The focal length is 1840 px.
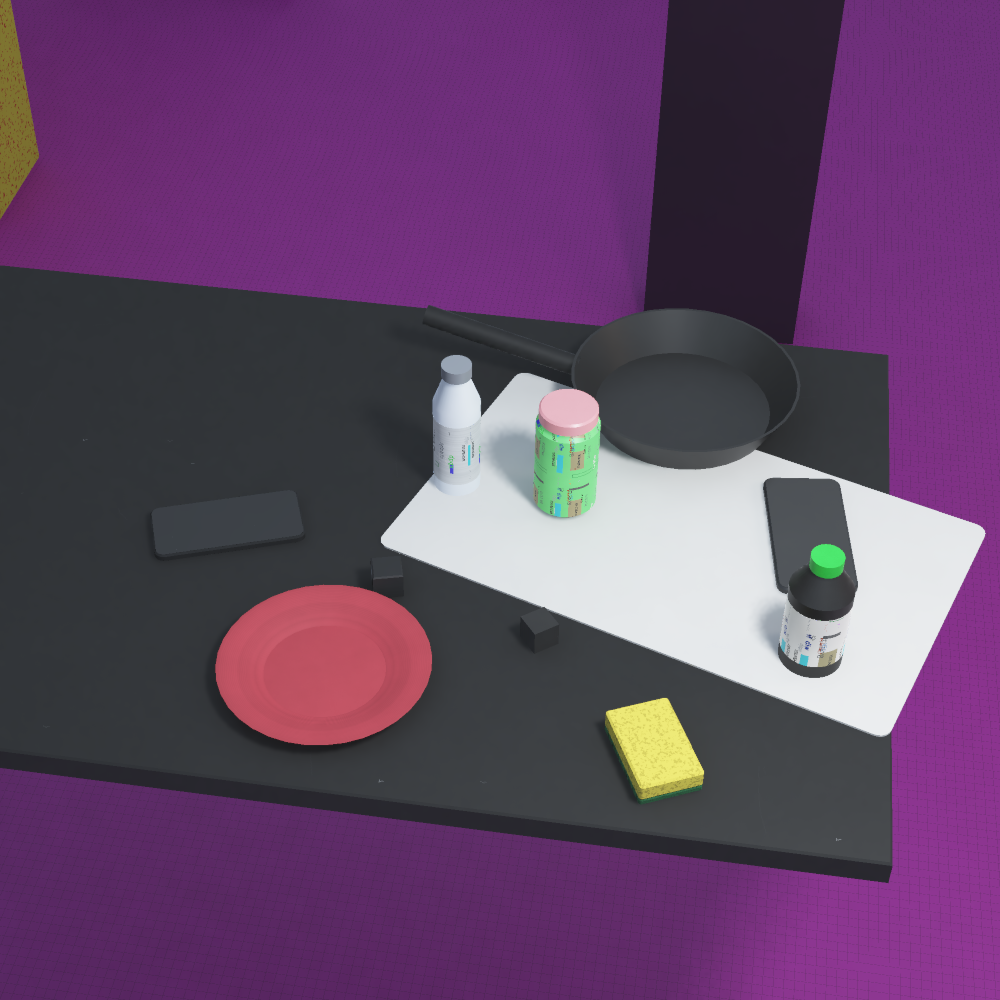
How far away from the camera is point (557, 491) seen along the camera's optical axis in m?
1.803

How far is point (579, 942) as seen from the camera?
240.2cm

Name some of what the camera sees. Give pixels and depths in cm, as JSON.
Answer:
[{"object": "bottle", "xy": [456, 429], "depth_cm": 179.4}, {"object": "phone", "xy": [805, 523], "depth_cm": 181.9}]

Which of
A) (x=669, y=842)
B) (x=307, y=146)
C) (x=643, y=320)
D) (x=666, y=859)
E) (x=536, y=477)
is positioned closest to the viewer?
(x=669, y=842)

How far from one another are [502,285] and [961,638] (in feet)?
3.745

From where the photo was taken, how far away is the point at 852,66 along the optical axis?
4088 mm

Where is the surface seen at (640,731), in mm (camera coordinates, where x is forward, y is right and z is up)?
(1601, 123, -202)

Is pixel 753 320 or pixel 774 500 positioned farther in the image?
pixel 753 320

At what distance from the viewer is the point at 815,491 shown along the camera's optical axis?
185.4 centimetres

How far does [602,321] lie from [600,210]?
0.365m

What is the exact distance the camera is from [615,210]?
3657 millimetres

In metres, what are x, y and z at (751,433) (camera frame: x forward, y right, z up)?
(1.925, 0.264, 0.070)

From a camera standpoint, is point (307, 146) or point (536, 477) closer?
point (536, 477)

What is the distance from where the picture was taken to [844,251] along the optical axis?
3.563 m

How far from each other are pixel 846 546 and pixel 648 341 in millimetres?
358

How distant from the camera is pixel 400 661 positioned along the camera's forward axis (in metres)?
1.678

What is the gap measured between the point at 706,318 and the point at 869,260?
1626 millimetres

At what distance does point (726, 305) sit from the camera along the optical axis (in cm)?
330.4
